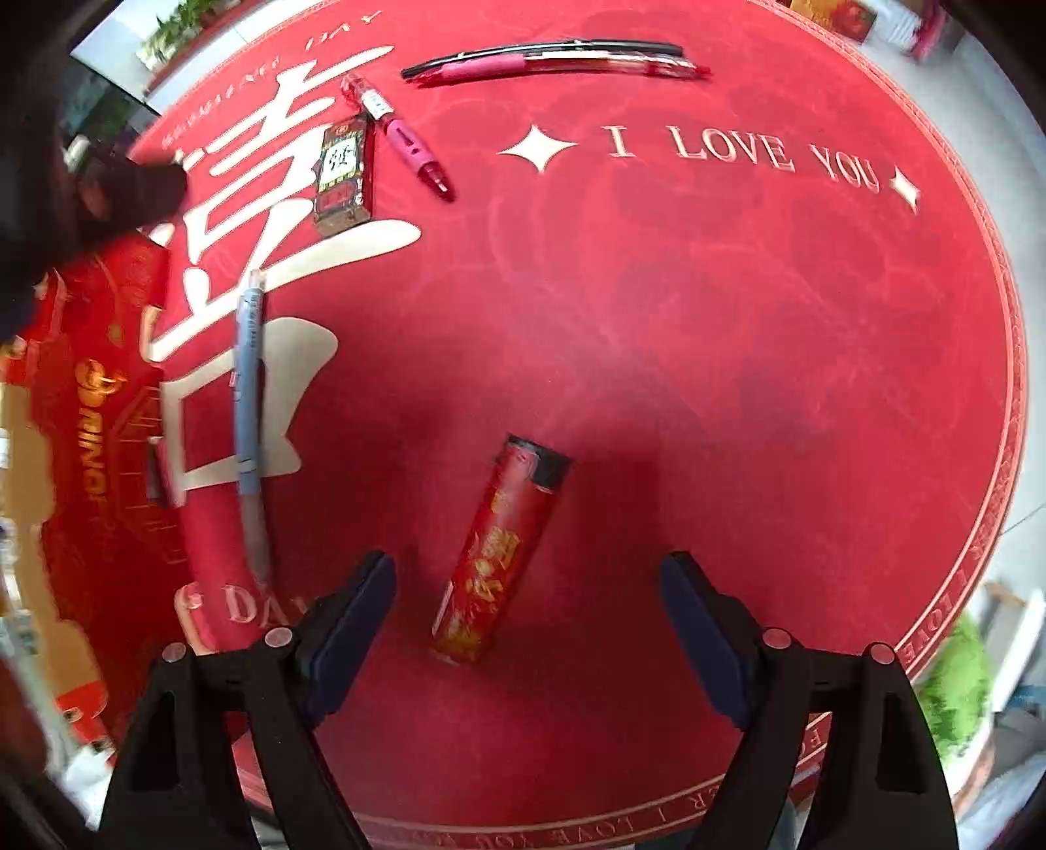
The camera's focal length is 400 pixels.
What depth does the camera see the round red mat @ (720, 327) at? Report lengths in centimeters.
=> 12.5 centimeters
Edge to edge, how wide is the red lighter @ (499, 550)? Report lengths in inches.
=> 0.9 inches
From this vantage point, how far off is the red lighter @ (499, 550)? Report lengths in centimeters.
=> 12.7 centimeters
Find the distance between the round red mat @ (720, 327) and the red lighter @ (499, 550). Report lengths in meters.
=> 0.107 meters
